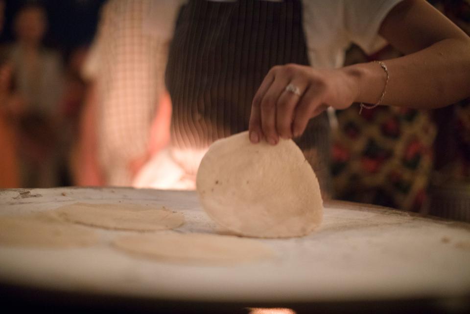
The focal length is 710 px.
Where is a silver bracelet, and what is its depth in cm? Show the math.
Pixel: (383, 91)
Edges: (360, 114), (386, 65)
Size in the image = sqrt((386 - 360)^2 + (114 - 65)^2) = 55 px
Actual size ≈ 7.0 cm
Depth = focal length * actual size / size in the image = 710 * 7.0 / 55 = 90.4 cm
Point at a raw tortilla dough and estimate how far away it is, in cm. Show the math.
Pixel: (194, 247)
Edges: (113, 243), (273, 253)
Size in the image = sqrt((273 - 113)^2 + (253 - 243)^2) = 160 px
Actual size ≈ 15.4 cm
Depth = focal length * actual size / size in the image = 710 * 15.4 / 160 = 68.3 cm
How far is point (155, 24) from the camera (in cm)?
130.6
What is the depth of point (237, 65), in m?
1.15
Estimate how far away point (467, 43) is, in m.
0.98
